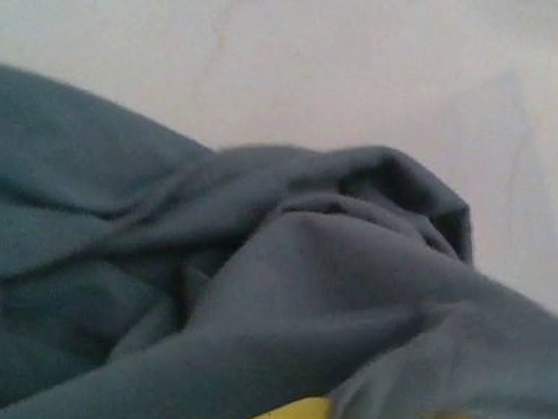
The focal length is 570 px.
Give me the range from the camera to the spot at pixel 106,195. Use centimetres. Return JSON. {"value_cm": 20.2}
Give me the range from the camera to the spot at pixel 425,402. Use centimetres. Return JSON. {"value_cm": 7.5}
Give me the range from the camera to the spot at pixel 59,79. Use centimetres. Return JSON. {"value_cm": 21.8}
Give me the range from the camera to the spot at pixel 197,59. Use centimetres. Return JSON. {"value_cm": 26.1}
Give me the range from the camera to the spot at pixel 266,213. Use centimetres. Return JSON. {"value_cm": 22.5}
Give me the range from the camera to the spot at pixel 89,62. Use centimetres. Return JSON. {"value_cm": 22.8}
